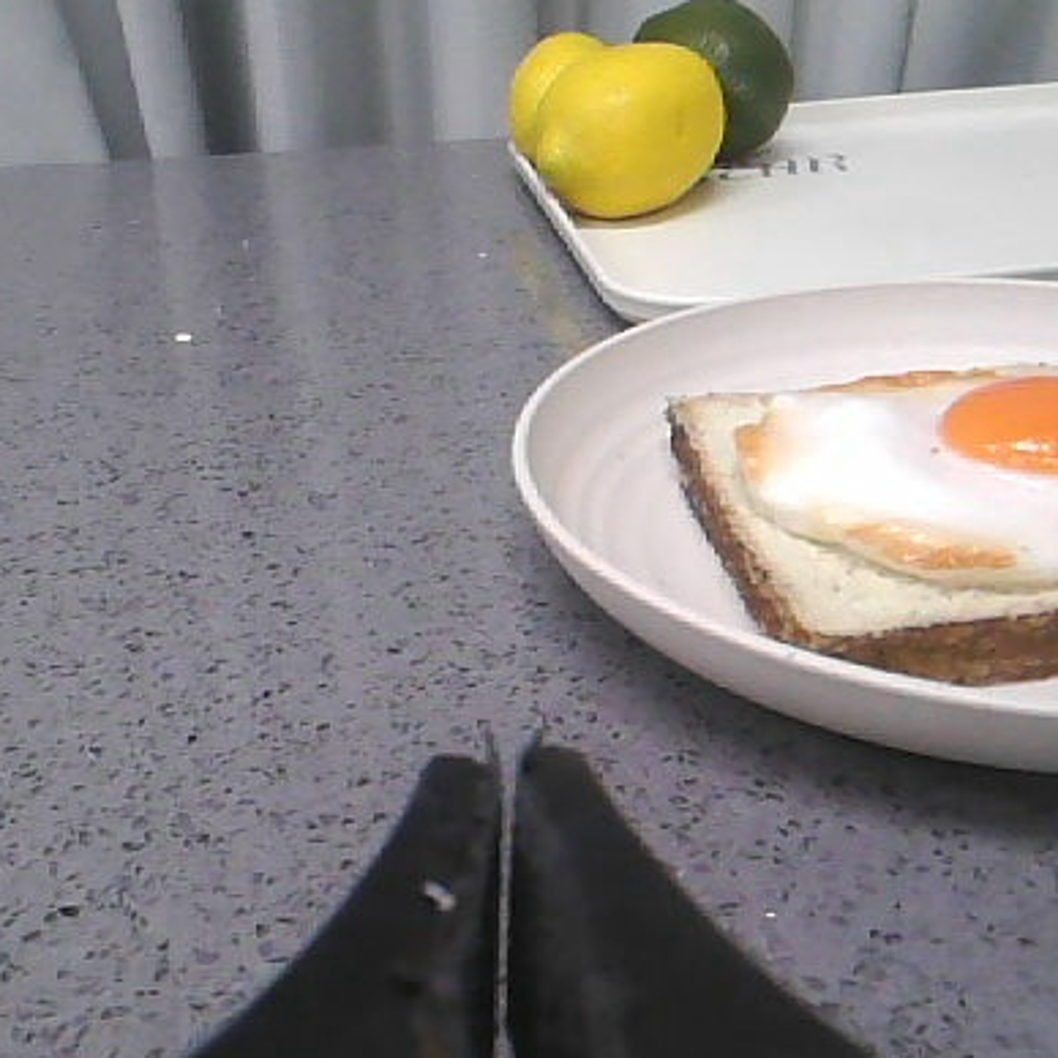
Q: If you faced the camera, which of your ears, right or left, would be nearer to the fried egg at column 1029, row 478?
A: left
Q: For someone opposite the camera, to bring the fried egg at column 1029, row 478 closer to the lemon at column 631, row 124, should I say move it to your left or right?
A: right
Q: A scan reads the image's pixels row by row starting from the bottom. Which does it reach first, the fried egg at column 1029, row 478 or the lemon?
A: the fried egg
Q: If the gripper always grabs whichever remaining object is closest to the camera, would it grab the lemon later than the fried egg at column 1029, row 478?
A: yes
